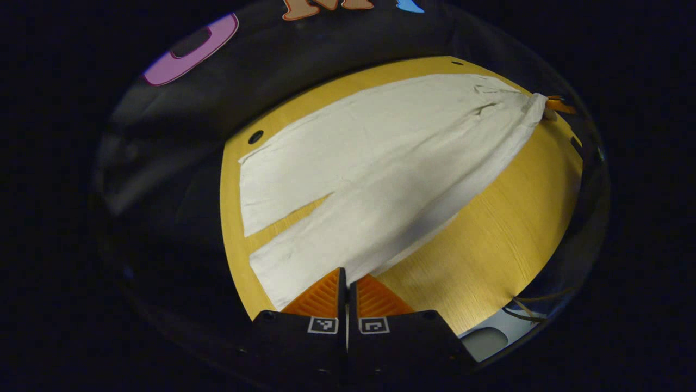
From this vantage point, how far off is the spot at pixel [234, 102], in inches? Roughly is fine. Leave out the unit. 11
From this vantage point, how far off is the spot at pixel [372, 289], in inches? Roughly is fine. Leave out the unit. 4
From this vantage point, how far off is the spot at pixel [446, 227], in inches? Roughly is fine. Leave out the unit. 6
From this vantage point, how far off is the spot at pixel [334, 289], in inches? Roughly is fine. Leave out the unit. 4
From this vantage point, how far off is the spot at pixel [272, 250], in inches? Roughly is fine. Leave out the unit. 8
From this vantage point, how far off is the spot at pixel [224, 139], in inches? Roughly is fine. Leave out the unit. 15
